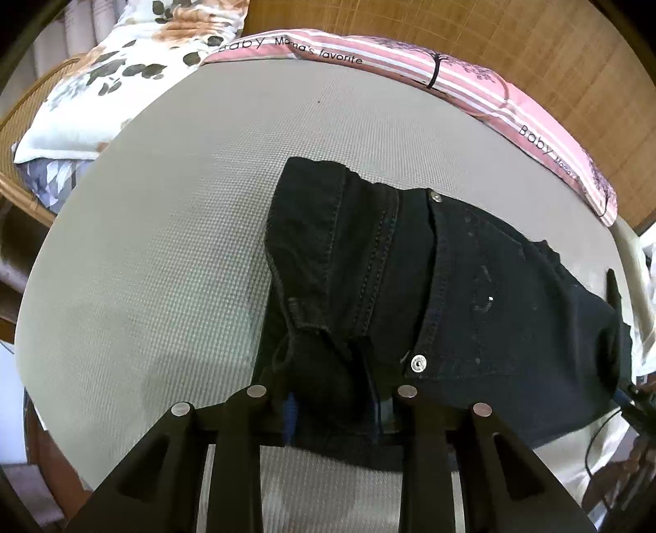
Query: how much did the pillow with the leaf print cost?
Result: can't tell from a photo.
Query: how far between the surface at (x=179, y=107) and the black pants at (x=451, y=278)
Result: 37.4 centimeters
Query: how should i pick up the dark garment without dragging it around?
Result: pinch a folded layer of the fabric firmly, then lift it straight up slowly before moving it.
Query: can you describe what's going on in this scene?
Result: a black gripper is reaching over a crumpled black denim garment lying on a grey padded surface. a pink striped fabric with lettering runs along the far edge, and a white leaf-print pillow sits at the upper left. there's a woven tan surface behind it all, and part of another black gripper shows at the lower right.
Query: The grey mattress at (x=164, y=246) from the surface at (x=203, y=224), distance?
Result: 3.7 centimeters
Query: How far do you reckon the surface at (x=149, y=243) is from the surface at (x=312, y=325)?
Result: 16.2 centimeters
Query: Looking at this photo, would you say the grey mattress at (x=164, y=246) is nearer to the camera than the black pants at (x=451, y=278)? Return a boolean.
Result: False
